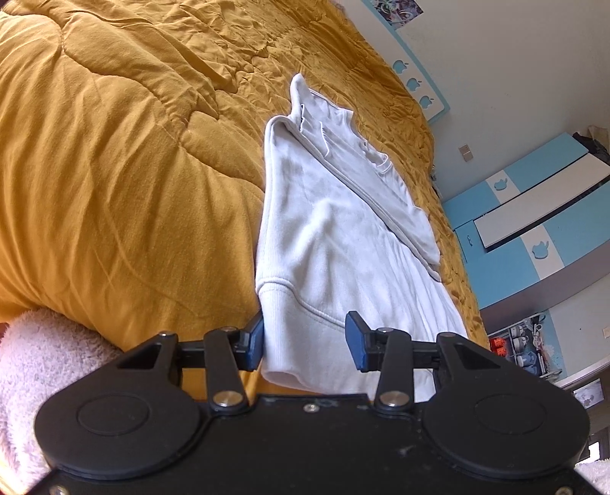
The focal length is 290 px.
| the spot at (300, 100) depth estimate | 47.8 cm |
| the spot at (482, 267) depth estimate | 185.7 cm |
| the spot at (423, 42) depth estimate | 154.1 cm |
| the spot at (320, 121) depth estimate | 48.1 cm |
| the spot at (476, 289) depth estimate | 181.0 cm |
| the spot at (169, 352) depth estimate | 7.8 cm |
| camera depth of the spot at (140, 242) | 11.9 cm |
